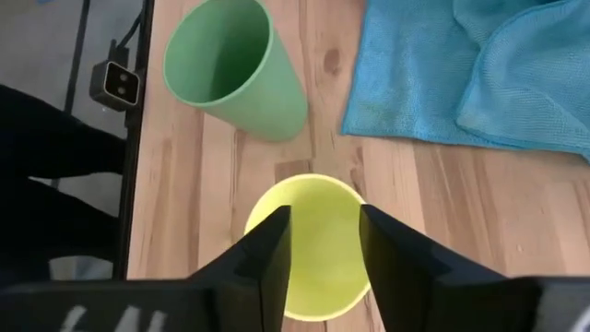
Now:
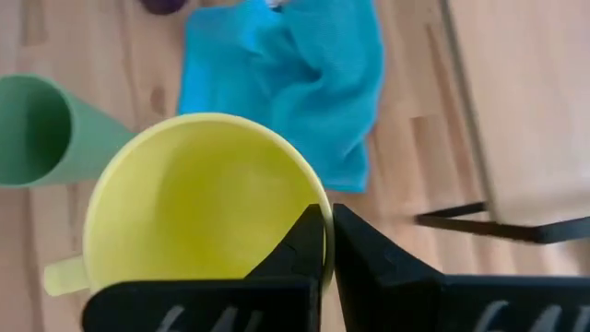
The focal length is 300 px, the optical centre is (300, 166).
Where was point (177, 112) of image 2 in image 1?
[353, 71]
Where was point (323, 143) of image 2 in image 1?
[571, 95]
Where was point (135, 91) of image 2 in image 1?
[309, 55]
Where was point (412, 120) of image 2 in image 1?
out of view
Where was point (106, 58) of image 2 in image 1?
[282, 27]
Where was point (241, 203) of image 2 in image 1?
out of view
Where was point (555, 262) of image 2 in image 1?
out of view
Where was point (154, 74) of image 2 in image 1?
[329, 36]
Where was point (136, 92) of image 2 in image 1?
[309, 56]
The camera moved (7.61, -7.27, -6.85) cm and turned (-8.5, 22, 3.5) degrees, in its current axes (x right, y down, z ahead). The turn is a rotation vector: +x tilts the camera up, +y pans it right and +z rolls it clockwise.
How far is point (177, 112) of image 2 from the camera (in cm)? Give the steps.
In image 1: (353, 71)
Lens distortion: small
Without the rotation = (353, 71) rotated by (8.5, -22, -3.5) degrees = (228, 18)
Shift in y = 18 - 112 = -94 px
Pixels from centre = 18 - 166 = -148 px
Depth = (focal length * move down - pixels from centre * move ahead) / shift = (300 * (-7.27) - (-148) * (-6.85)) / (-94) = (-2181 - 1013.8) / (-94) = -3194.8 / (-94) = 34.0 cm
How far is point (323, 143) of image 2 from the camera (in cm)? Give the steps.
In image 1: (571, 95)
Lens distortion: small
Without the rotation = (571, 95) rotated by (8.5, -22, -3.5) degrees = (412, 56)
Shift in x = 412 - 323 = 89 px
Pixels from centre = 412 - 300 = 112 px
Depth = (focal length * move right - pixels from centre * move ahead) / shift = (300 * 7.61 - 112 * (-6.85)) / 89 = (2283 - (-767.2)) / 89 = 3050.2 / 89 = 34.3 cm
